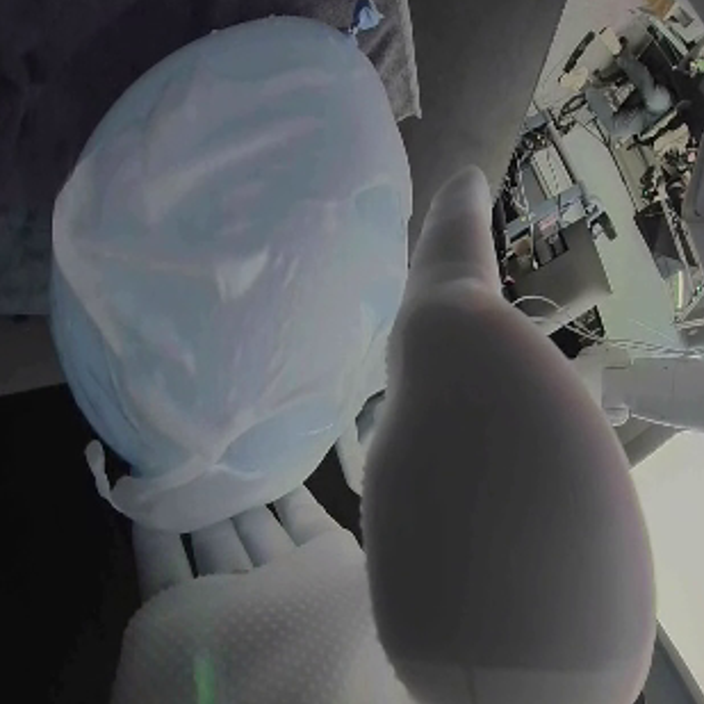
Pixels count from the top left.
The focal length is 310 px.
Work out whether the point at (406, 110) or the point at (543, 238) is the more distant one. -> the point at (543, 238)
Check whether the distance from the camera to the point at (516, 99) is below 10 cm. -> no
Which is closer: the point at (456, 126), the point at (456, 78)? -> the point at (456, 78)
Where along the depth axis is the point at (486, 76), counting from the camera? -> 25 cm
At what distance from the camera does the point at (438, 85) appear? -> 25 cm
The point at (516, 99) is how far from the point at (456, 126)? -> 8 cm
